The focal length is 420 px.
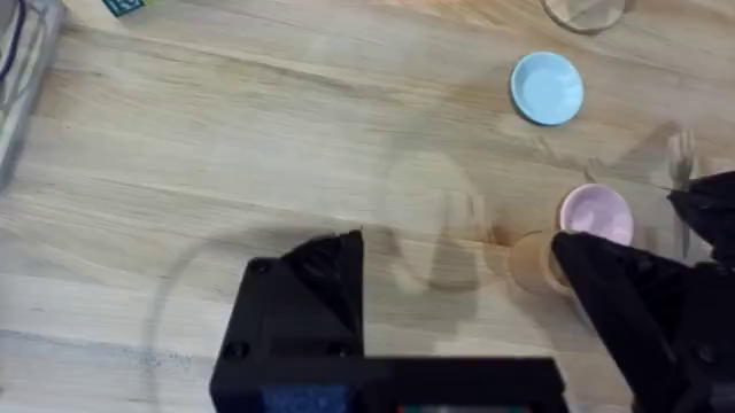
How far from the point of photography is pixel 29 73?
366 millimetres

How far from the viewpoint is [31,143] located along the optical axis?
1.213 ft

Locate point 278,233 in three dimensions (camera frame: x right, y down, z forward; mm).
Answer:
(-80, 21, 389)

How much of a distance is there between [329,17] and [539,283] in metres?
0.33

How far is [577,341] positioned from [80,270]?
46.5cm

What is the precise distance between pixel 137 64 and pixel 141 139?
0.237ft

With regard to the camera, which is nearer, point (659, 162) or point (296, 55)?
point (296, 55)

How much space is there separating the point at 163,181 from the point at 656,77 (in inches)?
20.88

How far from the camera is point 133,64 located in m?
0.39

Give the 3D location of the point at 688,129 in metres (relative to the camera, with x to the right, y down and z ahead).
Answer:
(0.360, -0.091, 0.464)

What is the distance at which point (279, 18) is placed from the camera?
41.6cm

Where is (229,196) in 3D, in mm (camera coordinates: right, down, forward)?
(-125, -13, 387)

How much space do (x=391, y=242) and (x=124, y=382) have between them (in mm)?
261

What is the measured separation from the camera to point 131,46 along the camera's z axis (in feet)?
1.29

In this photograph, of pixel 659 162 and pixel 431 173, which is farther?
pixel 659 162

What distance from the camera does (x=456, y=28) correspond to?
1.447 ft

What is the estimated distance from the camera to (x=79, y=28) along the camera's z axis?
1.274ft

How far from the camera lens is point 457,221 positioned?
0.41 m

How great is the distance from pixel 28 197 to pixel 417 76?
1.230ft

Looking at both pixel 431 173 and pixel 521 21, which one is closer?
pixel 431 173

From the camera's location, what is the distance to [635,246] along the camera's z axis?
43.6 cm
